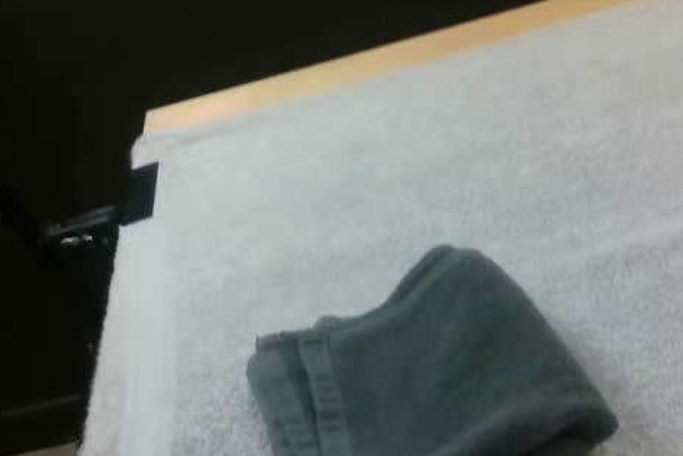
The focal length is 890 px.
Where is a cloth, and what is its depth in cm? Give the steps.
Position in the image: (415, 414)
Edges: (272, 449), (570, 355)
Apparent span = sqrt((570 - 272)^2 + (449 - 355)^2) = 312 px
Real span ≈ 14.6 cm
Depth = focal length * real span / apparent span = 890 * 14.6 / 312 = 41.6 cm
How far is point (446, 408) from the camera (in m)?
0.42
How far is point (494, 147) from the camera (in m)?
0.61
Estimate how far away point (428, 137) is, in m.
0.63
